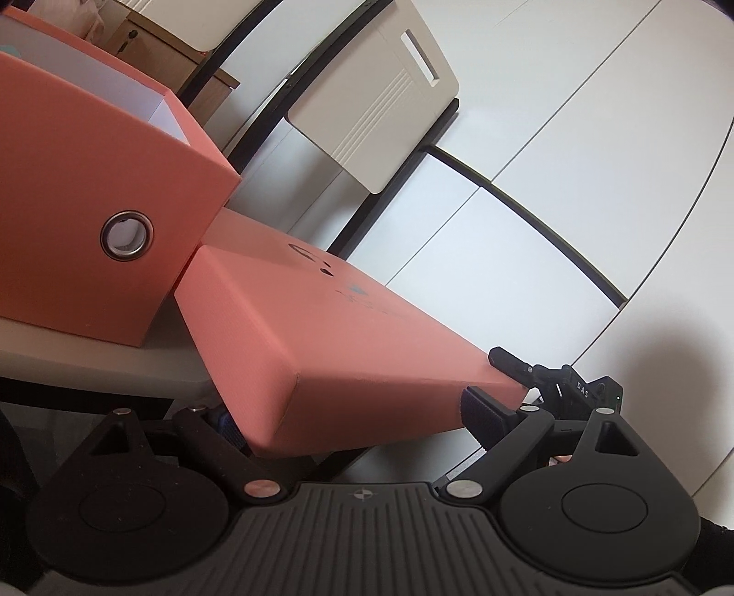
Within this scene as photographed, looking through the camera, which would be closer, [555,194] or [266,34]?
[555,194]

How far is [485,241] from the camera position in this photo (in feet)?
1.906

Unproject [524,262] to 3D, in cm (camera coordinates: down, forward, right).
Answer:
(-7.8, 53.8, 27.6)

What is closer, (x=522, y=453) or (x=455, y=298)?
(x=522, y=453)

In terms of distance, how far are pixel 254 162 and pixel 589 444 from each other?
119.4cm

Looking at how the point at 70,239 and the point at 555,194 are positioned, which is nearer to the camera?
the point at 70,239

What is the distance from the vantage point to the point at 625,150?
0.459 m

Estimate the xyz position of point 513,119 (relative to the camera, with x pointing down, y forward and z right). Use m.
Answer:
(-0.397, 0.599, 0.318)

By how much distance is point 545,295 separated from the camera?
1.674 ft

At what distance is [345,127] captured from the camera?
0.530 meters

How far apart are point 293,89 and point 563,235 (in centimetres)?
49.6

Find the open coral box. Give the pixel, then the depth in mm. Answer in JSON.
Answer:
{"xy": [92, 193], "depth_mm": 100}

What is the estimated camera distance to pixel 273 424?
0.100m

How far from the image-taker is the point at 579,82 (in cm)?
52.2

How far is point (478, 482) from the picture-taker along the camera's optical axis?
63 mm

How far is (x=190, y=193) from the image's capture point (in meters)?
0.134

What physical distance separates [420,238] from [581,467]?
0.617m

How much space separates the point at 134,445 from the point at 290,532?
50mm
